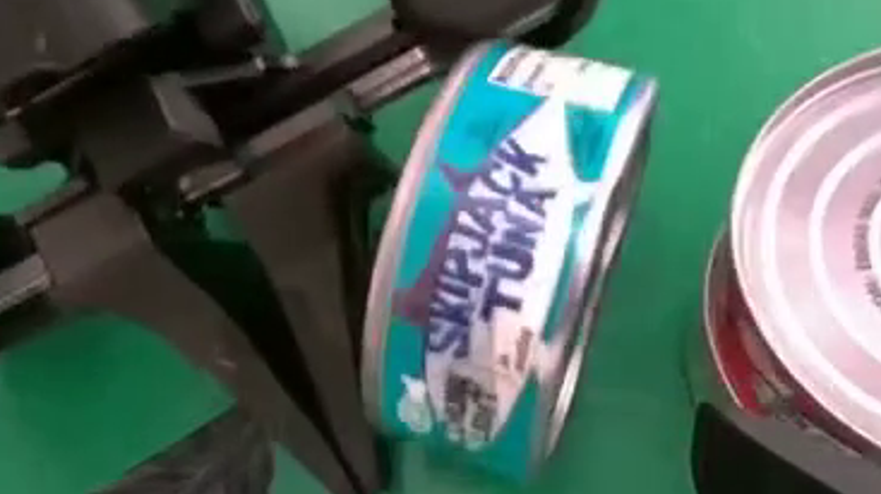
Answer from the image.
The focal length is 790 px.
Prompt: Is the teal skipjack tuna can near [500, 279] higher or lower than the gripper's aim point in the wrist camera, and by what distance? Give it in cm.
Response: 1.7 centimeters up

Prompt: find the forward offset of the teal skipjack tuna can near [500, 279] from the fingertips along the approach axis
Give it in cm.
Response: 2.2 centimeters

